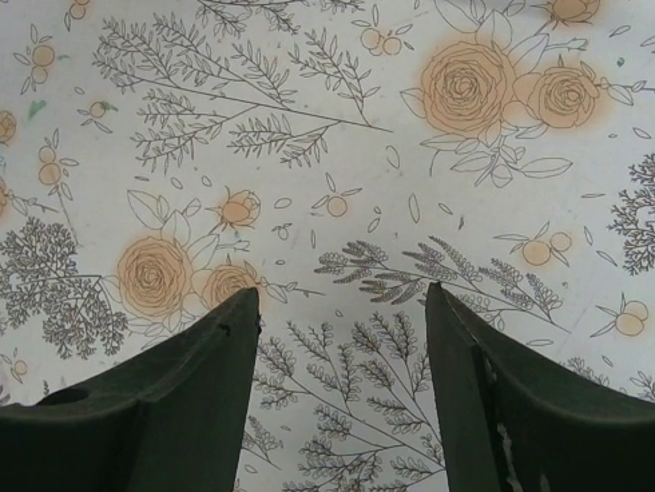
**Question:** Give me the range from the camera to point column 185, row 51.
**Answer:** 0.254 m

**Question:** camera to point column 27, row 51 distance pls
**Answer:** 0.273 m

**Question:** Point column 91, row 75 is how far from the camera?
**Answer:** 0.265 m

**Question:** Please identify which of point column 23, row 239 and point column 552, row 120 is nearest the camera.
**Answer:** Point column 552, row 120

